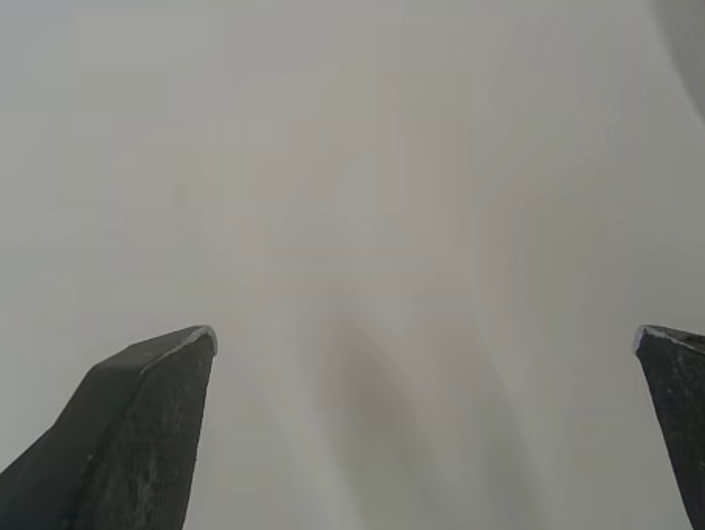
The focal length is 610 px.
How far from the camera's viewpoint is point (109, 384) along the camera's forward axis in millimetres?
71

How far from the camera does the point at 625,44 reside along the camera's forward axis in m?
0.162

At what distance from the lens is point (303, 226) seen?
6.63 inches

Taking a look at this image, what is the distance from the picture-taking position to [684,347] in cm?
8.6

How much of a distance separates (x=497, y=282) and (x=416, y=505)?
0.193ft

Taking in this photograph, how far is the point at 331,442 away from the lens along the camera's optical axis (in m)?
0.153

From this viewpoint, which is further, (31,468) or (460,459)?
(460,459)

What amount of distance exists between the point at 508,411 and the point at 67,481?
110 millimetres

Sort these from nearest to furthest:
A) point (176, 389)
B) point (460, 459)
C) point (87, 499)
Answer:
point (87, 499) → point (176, 389) → point (460, 459)

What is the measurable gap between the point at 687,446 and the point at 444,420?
0.071m

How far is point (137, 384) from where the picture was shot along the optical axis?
0.071m

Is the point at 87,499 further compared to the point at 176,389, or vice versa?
the point at 176,389

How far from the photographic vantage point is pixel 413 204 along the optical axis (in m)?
0.163

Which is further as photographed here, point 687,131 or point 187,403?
point 687,131

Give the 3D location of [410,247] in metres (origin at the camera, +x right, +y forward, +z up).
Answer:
(0.016, 0.161, 0.004)

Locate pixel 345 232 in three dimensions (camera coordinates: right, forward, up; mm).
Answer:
(-2, 166, 9)

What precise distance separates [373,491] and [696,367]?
0.089 metres

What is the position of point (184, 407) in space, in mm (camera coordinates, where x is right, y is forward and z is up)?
(-23, 85, -20)

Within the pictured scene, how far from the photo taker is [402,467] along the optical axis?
0.148 m

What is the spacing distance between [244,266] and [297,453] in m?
0.052

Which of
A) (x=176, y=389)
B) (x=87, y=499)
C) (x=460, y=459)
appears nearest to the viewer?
(x=87, y=499)

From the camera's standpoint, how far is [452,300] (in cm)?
15.5
